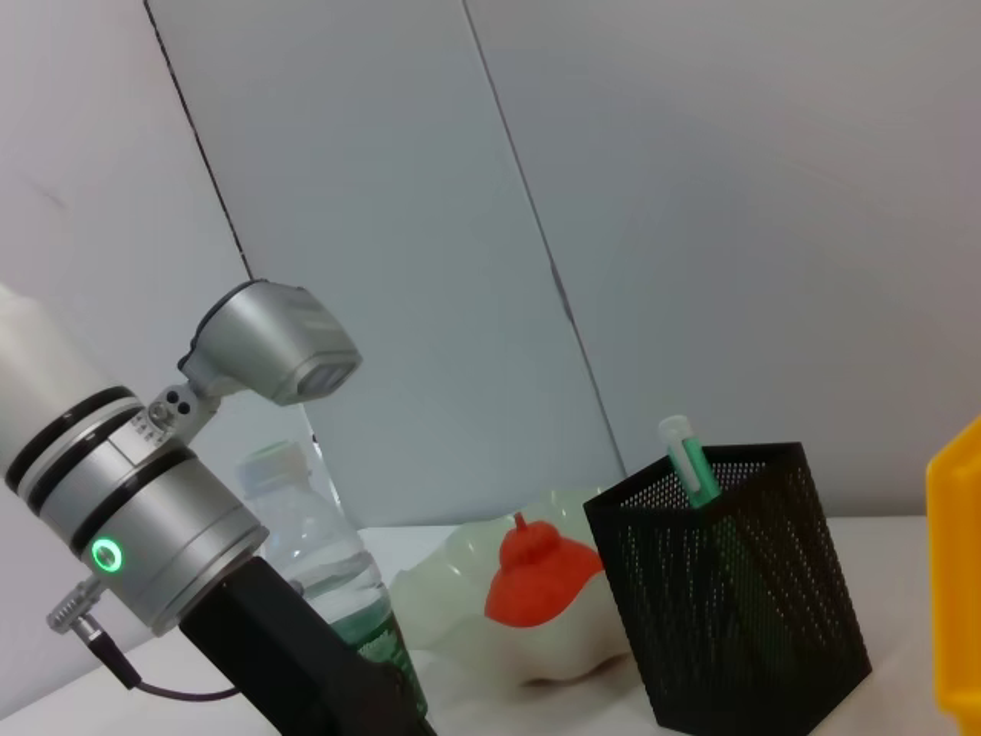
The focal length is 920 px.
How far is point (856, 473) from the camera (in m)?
0.608
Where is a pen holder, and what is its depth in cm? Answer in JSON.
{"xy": [730, 594], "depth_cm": 36.5}
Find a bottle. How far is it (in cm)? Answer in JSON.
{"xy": [314, 548], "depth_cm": 43.6}
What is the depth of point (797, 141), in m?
0.562
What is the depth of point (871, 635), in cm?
44.3
